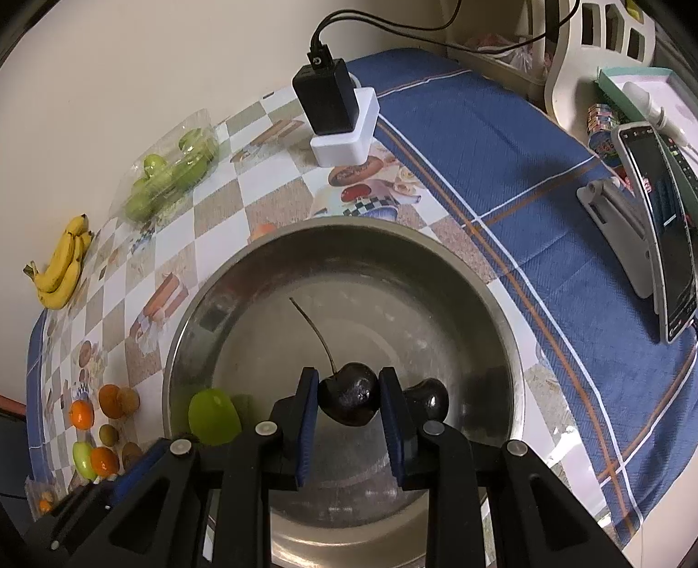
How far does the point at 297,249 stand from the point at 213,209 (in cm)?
15.7

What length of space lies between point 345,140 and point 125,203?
0.982ft

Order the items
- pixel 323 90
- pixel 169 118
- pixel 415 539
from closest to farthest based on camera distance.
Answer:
pixel 415 539 < pixel 323 90 < pixel 169 118

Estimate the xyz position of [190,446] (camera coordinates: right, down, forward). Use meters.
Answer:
(-0.047, 0.047, 0.062)

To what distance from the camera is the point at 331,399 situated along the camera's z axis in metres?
0.11

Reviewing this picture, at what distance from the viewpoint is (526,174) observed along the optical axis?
20.1 cm

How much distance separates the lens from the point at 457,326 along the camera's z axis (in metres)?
0.16

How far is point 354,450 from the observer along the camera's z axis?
0.15 metres

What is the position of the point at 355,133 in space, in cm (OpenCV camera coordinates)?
(0.6, -13.7, 22.9)

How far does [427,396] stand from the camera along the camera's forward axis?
0.440 ft

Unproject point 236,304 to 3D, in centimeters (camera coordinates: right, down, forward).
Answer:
(-8.6, 1.5, 20.3)

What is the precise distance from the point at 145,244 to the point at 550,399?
0.45 meters

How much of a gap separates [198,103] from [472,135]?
416 mm

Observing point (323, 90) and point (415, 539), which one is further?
point (323, 90)

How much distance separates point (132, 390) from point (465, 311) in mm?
301

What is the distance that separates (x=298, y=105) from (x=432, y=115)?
19.3cm

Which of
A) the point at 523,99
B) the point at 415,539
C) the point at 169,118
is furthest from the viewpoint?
the point at 169,118

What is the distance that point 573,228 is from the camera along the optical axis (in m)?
0.17

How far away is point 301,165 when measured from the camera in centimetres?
27.2

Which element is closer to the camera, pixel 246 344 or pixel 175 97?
pixel 246 344

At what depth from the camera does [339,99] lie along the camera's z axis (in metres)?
0.20

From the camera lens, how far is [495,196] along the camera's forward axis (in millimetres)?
199

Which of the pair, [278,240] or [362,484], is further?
[278,240]
